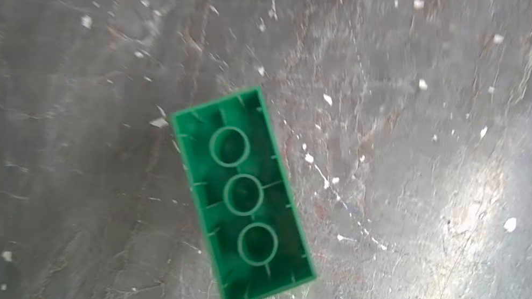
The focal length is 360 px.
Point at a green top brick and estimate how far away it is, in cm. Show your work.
Pixel: (223, 131)
Edges: (198, 212), (289, 185)
Size in the image = √((289 - 198)² + (212 - 185)²) = 95 px
True size ≈ 3.0 cm
Distance from the camera = focal length · true size / size in the image = 360 · 3.0 / 95 = 11.4 cm
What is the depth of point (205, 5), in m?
0.23
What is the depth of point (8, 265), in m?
0.21
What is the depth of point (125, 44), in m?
0.23
